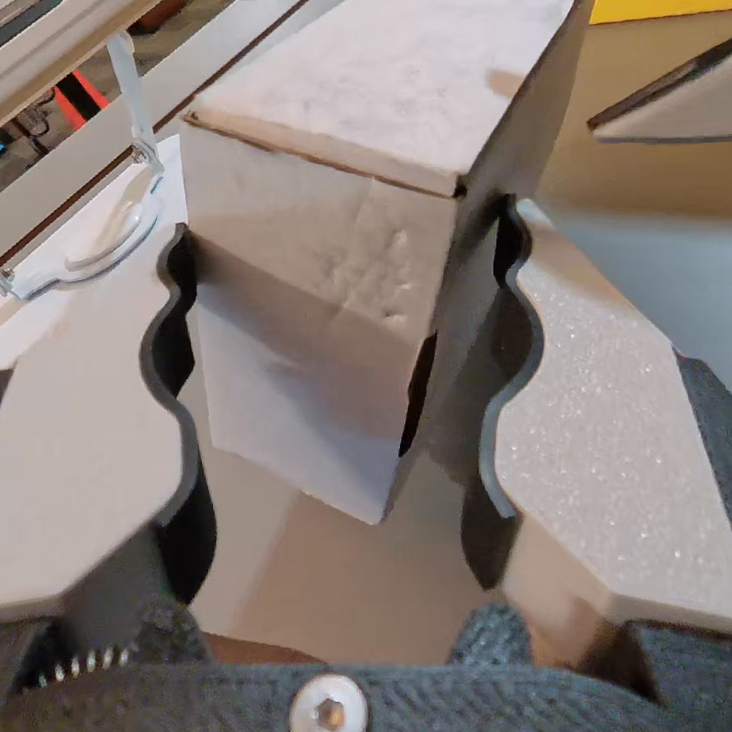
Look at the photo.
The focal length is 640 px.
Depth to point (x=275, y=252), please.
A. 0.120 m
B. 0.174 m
A
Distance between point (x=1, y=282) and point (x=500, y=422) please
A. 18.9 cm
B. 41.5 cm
B
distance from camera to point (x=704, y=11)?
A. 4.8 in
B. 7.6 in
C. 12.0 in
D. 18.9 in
C
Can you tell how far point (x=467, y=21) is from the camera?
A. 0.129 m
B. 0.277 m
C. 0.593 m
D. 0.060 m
A
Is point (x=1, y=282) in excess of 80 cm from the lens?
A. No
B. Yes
A
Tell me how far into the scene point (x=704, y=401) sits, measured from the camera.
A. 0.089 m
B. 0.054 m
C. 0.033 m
A
